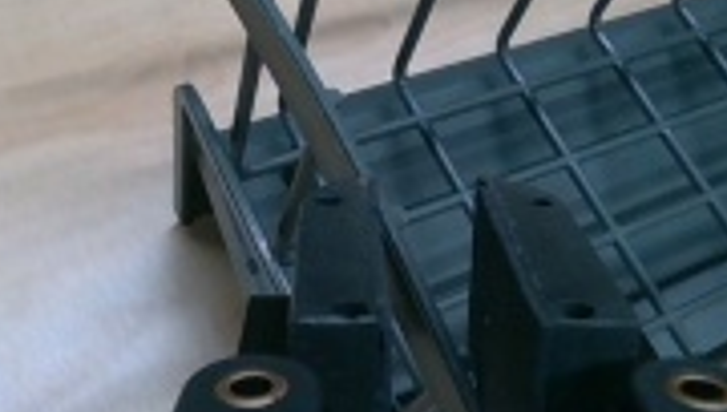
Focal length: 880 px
> What's the depth to the basket at [700, 123]? Answer in centimetres.
23.4 cm
> What's the depth to the spot at pixel [490, 377]? Answer in centimetres.
9.1 cm
> What's the depth to the spot at pixel [203, 393]? Answer in centimetres.
7.0 cm
